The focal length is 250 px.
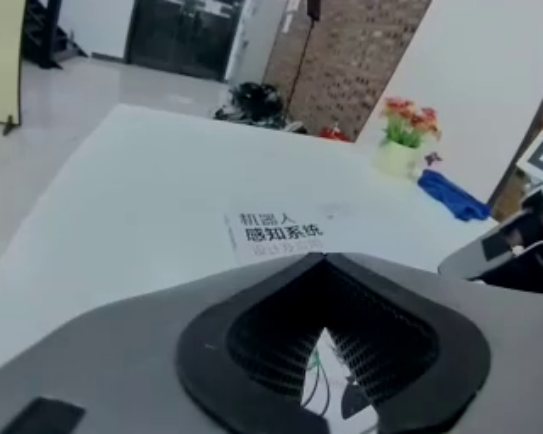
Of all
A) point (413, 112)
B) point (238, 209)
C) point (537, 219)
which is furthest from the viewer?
point (413, 112)

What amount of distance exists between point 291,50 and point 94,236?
11.938ft

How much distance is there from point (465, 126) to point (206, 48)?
478.4cm

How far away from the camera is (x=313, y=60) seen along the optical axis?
8.260ft

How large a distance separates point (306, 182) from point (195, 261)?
25.0 cm

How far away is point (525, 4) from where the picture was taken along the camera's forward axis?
550 mm

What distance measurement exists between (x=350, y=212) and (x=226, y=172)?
20.5 cm

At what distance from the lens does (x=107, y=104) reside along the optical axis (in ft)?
7.70

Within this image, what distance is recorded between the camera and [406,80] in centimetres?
121.2

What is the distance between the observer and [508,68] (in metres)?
0.70

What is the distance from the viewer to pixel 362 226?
375mm

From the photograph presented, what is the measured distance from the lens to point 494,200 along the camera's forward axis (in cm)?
84.9

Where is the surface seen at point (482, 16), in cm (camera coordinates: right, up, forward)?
(108.0, 96.2, 75.4)

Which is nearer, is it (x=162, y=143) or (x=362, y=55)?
(x=162, y=143)

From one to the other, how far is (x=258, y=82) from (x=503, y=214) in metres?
4.03

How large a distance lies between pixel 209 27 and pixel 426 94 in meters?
4.49

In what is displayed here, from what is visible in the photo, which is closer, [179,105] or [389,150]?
[389,150]

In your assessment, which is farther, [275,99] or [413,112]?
[275,99]

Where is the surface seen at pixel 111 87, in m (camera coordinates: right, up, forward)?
(-2.092, 1.457, 2.775)

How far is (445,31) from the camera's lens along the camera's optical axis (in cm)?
95.8

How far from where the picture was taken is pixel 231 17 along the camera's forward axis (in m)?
3.88

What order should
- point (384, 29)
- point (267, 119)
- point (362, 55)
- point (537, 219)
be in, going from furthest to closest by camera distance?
point (267, 119) → point (362, 55) → point (384, 29) → point (537, 219)

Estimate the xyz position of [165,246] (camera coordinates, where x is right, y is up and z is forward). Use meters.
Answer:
(-0.105, -0.032, 0.263)
